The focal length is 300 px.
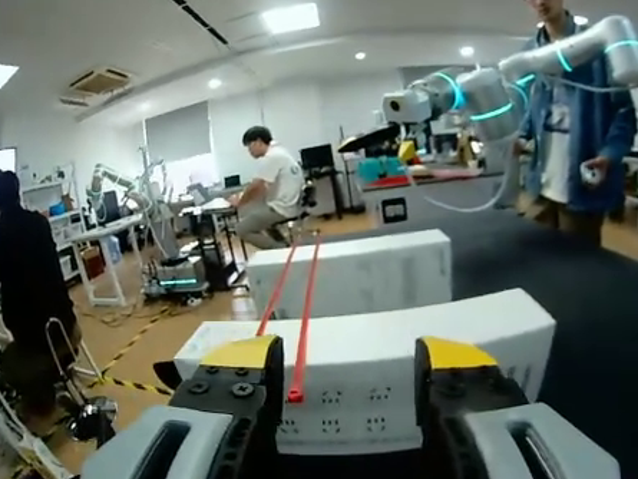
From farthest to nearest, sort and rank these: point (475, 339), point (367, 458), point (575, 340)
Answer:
point (575, 340)
point (367, 458)
point (475, 339)

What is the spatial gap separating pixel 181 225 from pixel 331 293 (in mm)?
5435

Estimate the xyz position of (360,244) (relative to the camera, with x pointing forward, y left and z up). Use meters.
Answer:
(0.419, -0.057, -0.007)

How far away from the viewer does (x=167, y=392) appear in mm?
1351

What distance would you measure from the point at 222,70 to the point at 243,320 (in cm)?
349.4

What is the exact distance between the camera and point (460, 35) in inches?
123.82

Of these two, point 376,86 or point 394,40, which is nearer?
point 394,40

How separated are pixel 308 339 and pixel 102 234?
2.957 metres

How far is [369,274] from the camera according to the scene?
15.58 inches

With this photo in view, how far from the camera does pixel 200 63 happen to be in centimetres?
344.9

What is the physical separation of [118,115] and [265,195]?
426.8cm

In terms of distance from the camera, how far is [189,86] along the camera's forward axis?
4.095 meters

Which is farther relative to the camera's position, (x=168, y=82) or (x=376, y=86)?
(x=376, y=86)

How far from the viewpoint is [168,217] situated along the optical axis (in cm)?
275.5

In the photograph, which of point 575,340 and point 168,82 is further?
point 168,82

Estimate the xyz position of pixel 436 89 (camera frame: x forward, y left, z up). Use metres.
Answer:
(0.565, -0.251, 0.323)

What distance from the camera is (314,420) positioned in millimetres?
202

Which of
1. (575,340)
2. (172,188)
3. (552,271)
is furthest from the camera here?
(172,188)

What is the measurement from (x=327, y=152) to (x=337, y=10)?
2.303 m

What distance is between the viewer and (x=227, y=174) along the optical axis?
5.451 m

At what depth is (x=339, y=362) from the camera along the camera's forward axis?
0.183m

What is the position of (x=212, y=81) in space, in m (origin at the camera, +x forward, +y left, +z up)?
(4.087, 1.731, 2.409)

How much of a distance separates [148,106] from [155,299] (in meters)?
3.750
